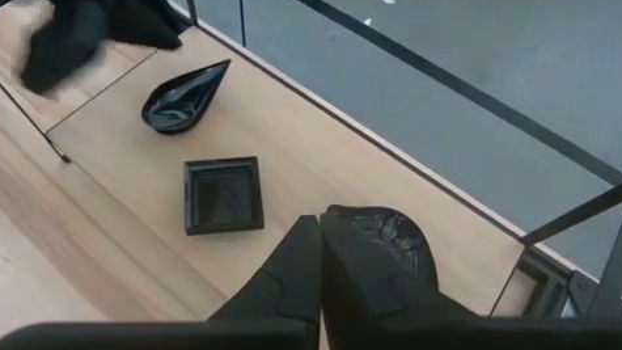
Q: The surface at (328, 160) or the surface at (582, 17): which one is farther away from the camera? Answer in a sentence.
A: Of the surface at (328, 160) and the surface at (582, 17), the more remote from the camera is the surface at (582, 17).
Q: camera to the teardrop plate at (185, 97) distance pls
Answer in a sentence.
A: Measured from the camera, the teardrop plate at (185, 97) is 39.2 cm away.
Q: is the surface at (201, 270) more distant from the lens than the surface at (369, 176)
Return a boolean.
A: false
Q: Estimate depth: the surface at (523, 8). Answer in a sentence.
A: The estimated depth of the surface at (523, 8) from the camera is 190.2 cm.
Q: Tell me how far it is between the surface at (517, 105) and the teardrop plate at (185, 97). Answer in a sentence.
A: The distance separating the surface at (517, 105) and the teardrop plate at (185, 97) is roughly 153.5 cm.
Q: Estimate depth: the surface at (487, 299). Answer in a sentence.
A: The distance from the camera to the surface at (487, 299) is 35.7 cm.
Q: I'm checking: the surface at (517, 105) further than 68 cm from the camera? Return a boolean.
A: true
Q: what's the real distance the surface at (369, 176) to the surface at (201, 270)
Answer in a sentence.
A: A string stretched from the surface at (369, 176) to the surface at (201, 270) would measure 17.1 cm.
